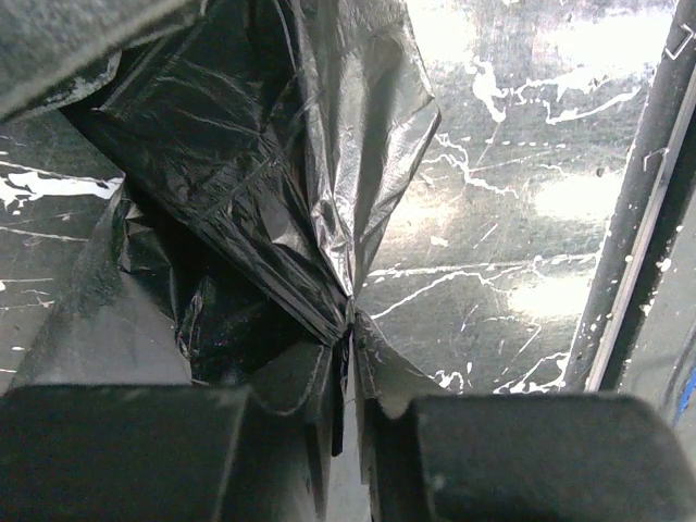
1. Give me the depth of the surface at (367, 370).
It's roughly 0.087 metres from the lens.
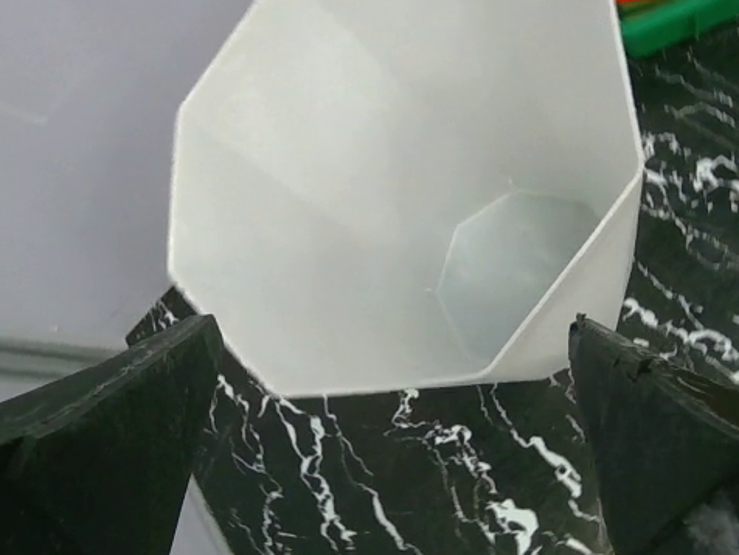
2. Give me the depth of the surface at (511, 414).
It's roughly 0.481 metres from the lens.
